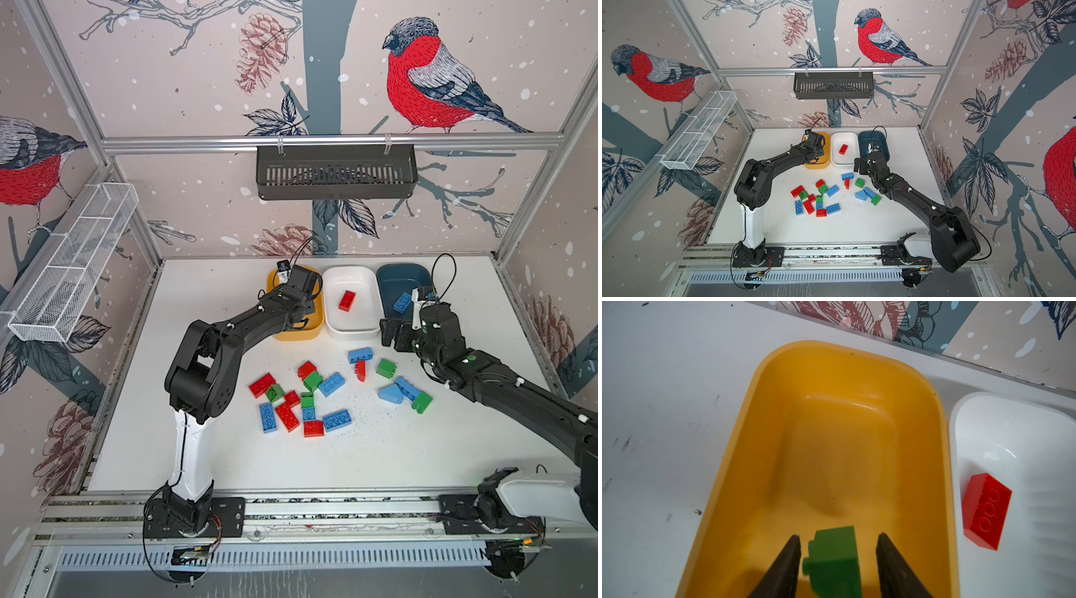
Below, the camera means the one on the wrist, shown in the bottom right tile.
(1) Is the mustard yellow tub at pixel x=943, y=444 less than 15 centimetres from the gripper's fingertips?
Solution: yes
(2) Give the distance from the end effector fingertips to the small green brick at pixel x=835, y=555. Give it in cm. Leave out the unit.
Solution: 0.6
